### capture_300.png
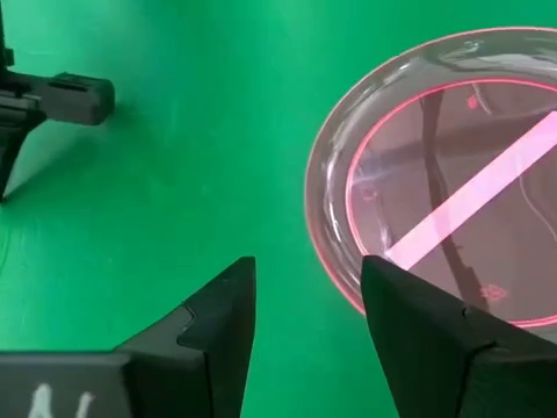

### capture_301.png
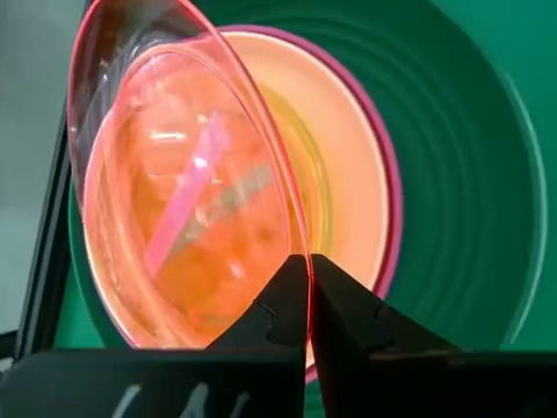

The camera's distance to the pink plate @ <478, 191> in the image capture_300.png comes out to 0.159 meters.
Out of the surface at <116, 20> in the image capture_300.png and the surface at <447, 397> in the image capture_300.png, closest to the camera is the surface at <447, 397> in the image capture_300.png.
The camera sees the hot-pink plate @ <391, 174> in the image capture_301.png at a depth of 0.162 meters.
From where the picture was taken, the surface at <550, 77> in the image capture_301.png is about 0.167 meters away.
